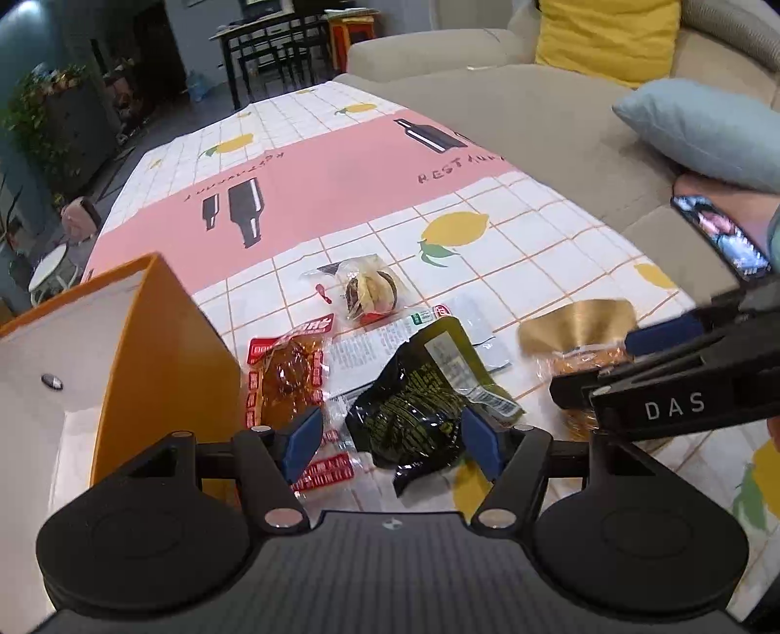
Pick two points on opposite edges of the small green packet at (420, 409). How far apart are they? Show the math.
Actual span ≈ 7.8 cm
Edges: (364, 450), (482, 365)
Span in the image = √((482 − 364)² + (450 − 365)²) = 145 px
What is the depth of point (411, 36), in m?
0.825
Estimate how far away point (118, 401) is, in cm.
10.1
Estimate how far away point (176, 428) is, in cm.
13.3
